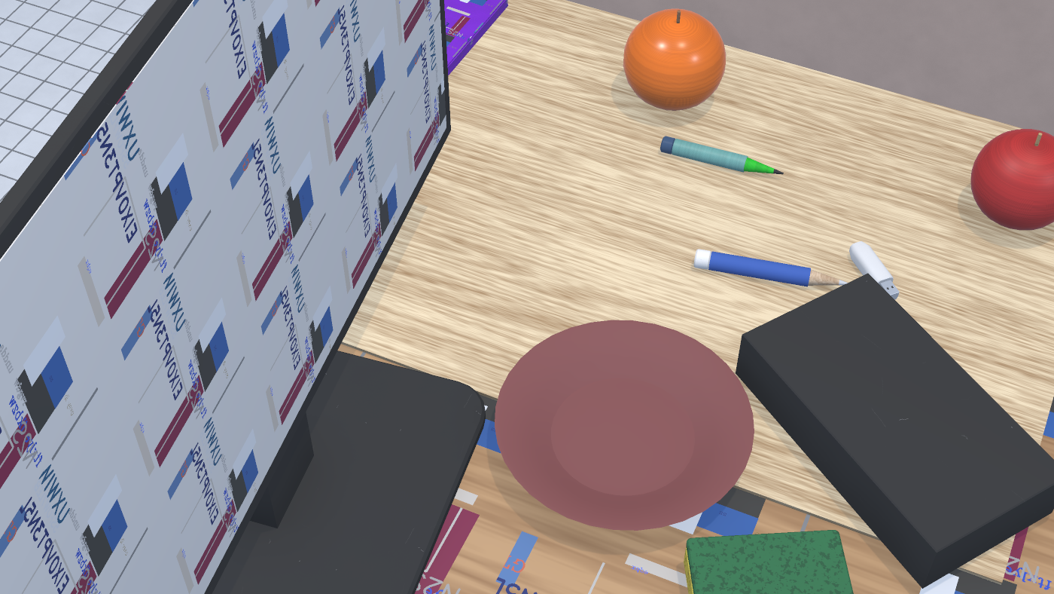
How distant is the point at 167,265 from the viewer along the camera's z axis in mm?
634

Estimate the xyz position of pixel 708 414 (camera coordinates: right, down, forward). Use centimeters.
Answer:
(11.4, 7.3, 93.5)

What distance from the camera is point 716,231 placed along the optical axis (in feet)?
3.447

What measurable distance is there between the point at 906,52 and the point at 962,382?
618 millimetres

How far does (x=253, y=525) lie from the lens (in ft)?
2.901

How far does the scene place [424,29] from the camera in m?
0.899

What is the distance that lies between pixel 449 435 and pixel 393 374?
61 millimetres

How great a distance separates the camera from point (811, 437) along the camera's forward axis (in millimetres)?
910

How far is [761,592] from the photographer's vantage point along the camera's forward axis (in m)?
0.838

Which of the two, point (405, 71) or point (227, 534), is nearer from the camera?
point (227, 534)

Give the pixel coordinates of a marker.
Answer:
[714,156]

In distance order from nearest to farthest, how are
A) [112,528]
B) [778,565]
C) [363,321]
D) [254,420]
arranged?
[112,528] → [254,420] → [778,565] → [363,321]

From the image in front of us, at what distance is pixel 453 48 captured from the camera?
1167mm

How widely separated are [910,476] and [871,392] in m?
0.063

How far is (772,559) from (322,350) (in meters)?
0.283

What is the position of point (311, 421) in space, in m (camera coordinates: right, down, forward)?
(-0.135, 0.078, 0.934)

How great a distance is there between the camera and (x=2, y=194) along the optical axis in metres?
2.203

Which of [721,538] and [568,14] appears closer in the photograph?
[721,538]
